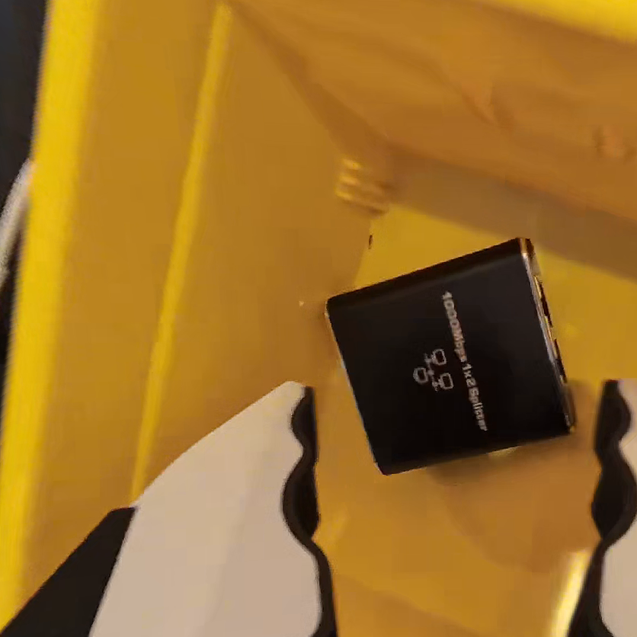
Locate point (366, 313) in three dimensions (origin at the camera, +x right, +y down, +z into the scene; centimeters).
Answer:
(1.4, 0.0, 16.8)

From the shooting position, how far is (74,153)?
10.4cm

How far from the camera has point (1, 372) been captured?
0.796 feet

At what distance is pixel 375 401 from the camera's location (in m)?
0.170

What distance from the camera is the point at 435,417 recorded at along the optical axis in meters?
0.162

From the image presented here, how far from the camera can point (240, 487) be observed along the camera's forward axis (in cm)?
9.6

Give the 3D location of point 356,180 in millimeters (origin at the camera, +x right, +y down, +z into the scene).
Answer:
(12, -34, 170)

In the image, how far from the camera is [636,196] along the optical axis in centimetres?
13.4

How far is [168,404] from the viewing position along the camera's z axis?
0.443 feet

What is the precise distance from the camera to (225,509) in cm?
9.2

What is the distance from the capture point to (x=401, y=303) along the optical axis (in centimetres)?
16.3
